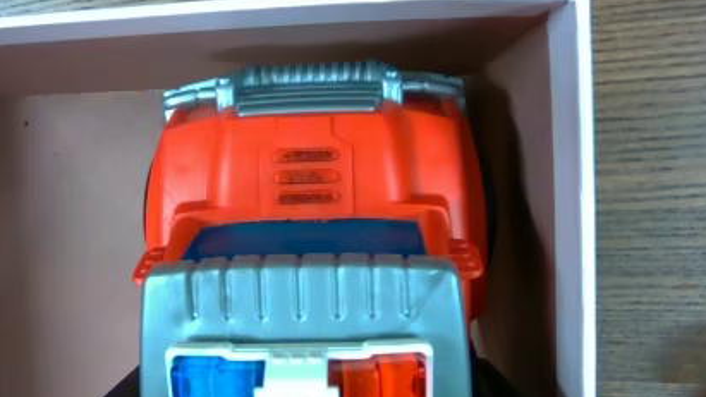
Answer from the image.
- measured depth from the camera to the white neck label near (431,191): no white neck label in view
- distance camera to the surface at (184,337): 70 mm
